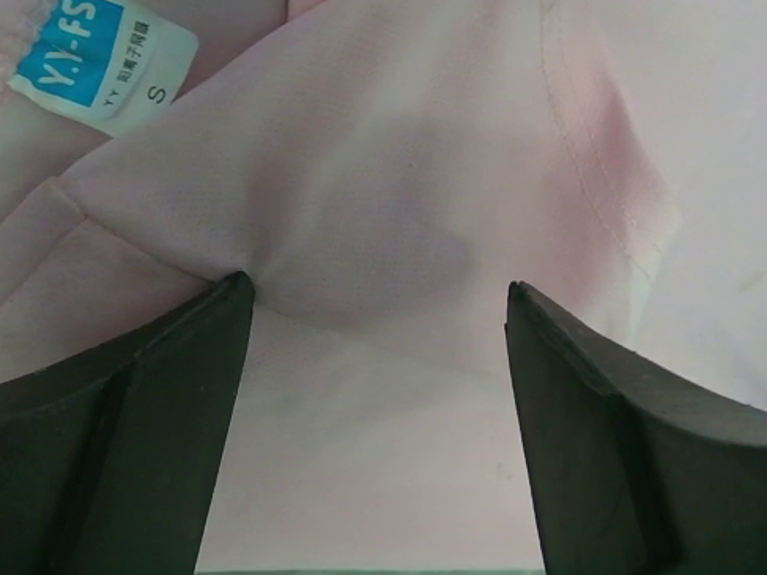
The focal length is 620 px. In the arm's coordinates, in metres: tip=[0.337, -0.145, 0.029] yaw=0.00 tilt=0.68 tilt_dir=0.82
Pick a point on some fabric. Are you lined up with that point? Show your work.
Fabric: at (588, 70)
Where the gripper would land if lowered vertically: (353, 271)
Gap right in the picture: about 0.075 m
Gap up in the picture: about 0.046 m
Picture right, in the arm's axes = (cos(yaw), sin(yaw)) = (cos(0.00), sin(0.00)) = (1.000, 0.000)
Picture up, in the arm's axes = (-sin(yaw), cos(yaw)) = (0.000, 1.000)
Move = gap right * picture right + gap up * picture up = 0.075 * (1.000, 0.000) + 0.046 * (0.000, 1.000) = (0.075, 0.046) m
Goal = tip + move = (0.337, -0.145) + (0.075, 0.046) = (0.412, -0.099) m
Distance to move = sqrt(0.075^2 + 0.046^2) = 0.088 m
Lined up (within 0.02 m)? 0.088 >= 0.02, so no
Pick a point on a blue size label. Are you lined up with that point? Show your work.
Blue size label: at (66, 62)
Where the gripper would land if lowered vertically: (353, 271)
Gap right in the picture: about -0.057 m
Gap up in the picture: about 0.057 m
Picture right, in the arm's axes = (cos(yaw), sin(yaw)) = (cos(0.00), sin(0.00)) = (1.000, 0.000)
Picture up, in the arm's axes = (-sin(yaw), cos(yaw)) = (0.000, 1.000)
Move = gap right * picture right + gap up * picture up = -0.057 * (1.000, 0.000) + 0.057 * (0.000, 1.000) = (-0.057, 0.057) m
Goal = tip + move = (0.337, -0.145) + (-0.057, 0.057) = (0.280, -0.088) m
Distance to move = sqrt((-0.057)^2 + 0.057^2) = 0.081 m
Lined up (within 0.02 m)? 0.081 >= 0.02, so no
